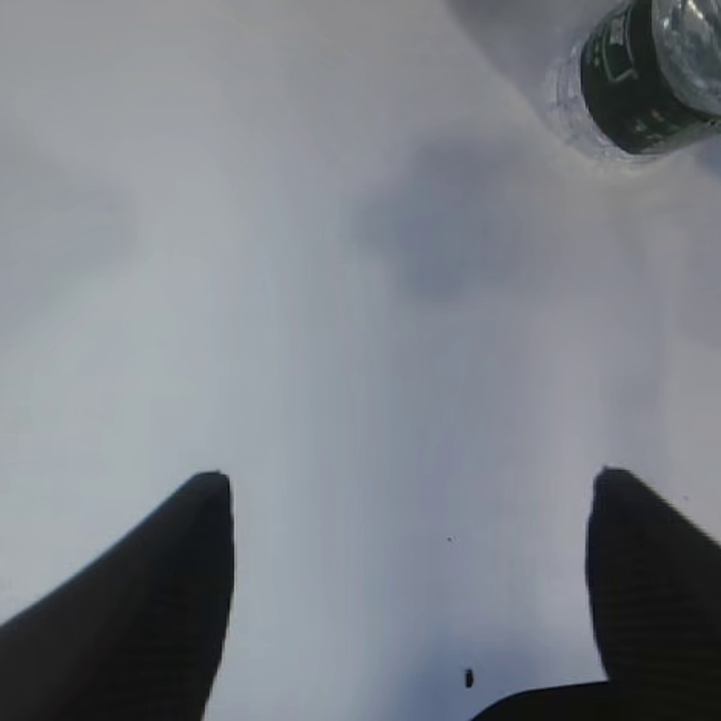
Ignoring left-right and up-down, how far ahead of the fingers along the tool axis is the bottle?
About 13.8 cm.
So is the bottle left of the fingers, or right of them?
Right.
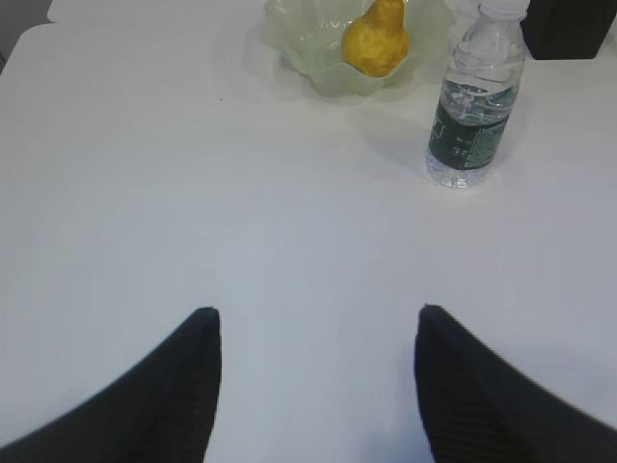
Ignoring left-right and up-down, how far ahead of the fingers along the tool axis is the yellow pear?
About 42.2 cm.
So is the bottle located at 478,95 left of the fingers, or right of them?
Right.
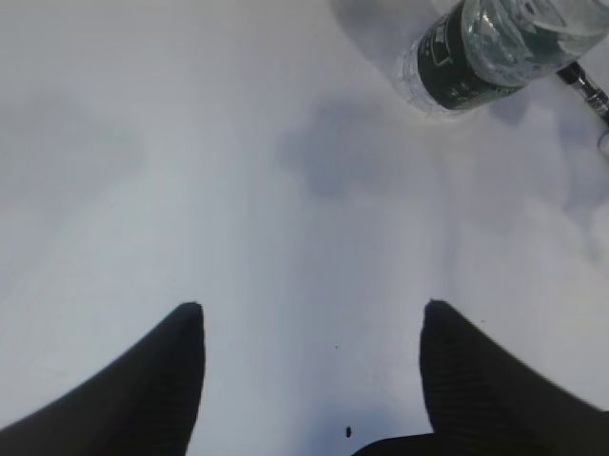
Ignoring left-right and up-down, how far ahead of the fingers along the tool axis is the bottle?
About 13.5 cm.
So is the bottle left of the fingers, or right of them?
Right.
